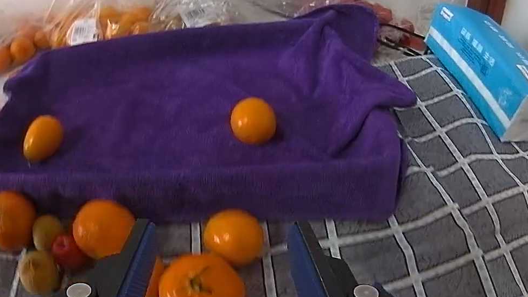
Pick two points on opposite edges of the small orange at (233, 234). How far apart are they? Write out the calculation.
Physical size ≈ 3.4 cm
Endpoints: (210, 219), (261, 252)
Apparent size = √((261 − 210)² + (252 − 219)²) = 61 px
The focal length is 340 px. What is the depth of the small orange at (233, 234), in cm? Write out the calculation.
Distance from the camera = focal length × physical size / apparent size = 340 × 3.4 / 61 = 19.0 cm
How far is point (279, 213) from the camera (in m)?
0.198
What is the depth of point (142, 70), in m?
0.345
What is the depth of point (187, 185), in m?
0.192
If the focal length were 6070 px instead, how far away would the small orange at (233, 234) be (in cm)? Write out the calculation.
Distance from the camera = focal length × physical size / apparent size = 6070 × 3.4 / 61 = 338.3 cm
